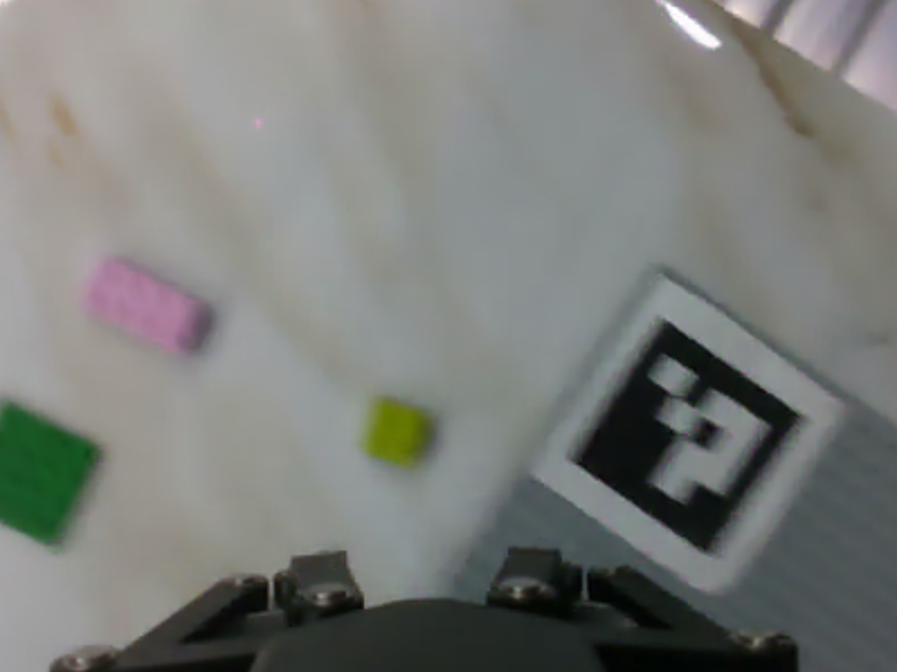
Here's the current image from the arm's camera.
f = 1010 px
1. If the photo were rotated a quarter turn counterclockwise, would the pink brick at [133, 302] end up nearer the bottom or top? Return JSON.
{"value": "bottom"}
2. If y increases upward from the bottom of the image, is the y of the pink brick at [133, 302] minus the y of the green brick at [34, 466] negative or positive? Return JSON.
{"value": "positive"}
